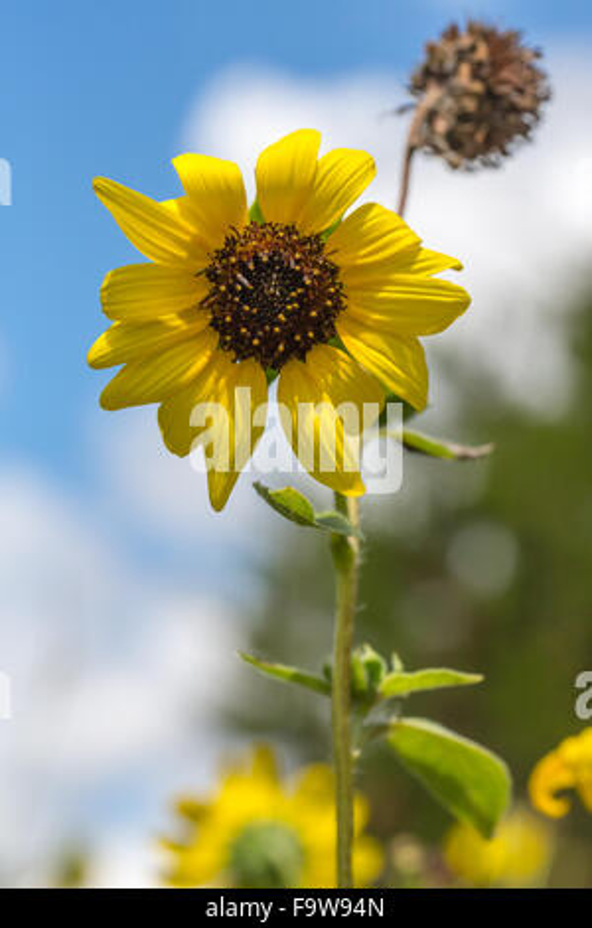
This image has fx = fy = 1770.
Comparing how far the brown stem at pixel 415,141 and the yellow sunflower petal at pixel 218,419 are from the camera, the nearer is the yellow sunflower petal.
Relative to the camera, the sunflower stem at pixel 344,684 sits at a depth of 15 in.
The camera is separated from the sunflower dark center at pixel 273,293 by 16 in.
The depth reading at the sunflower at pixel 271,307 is 15 in.
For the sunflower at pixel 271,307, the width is 3 in.
